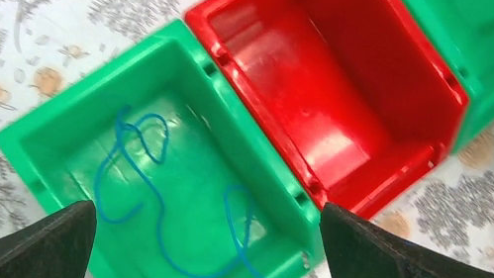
Distance from the claw tips to the red plastic bin seen at (320, 46) is estimated at 8 inches.
